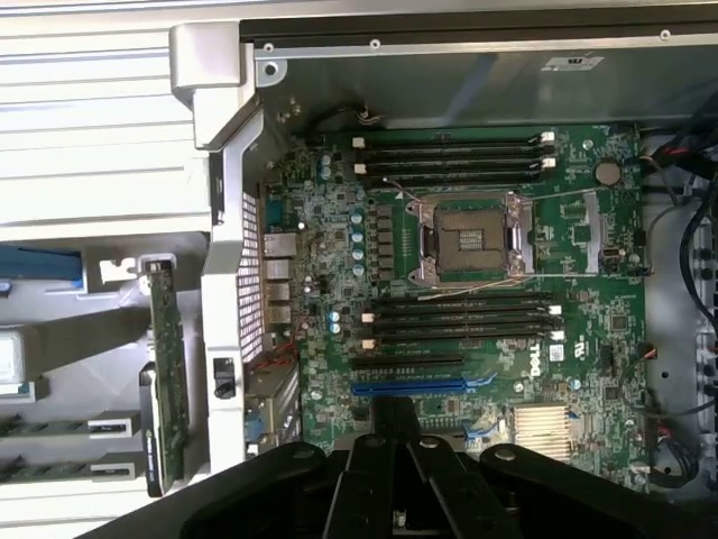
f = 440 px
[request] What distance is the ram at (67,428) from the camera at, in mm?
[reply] About 366 mm.
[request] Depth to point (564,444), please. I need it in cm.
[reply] About 35.6 cm.
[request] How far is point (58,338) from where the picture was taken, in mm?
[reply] About 269 mm.
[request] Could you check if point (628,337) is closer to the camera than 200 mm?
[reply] Nope.
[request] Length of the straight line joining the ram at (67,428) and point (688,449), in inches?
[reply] About 20.3 in.
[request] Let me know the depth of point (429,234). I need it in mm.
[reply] About 355 mm.
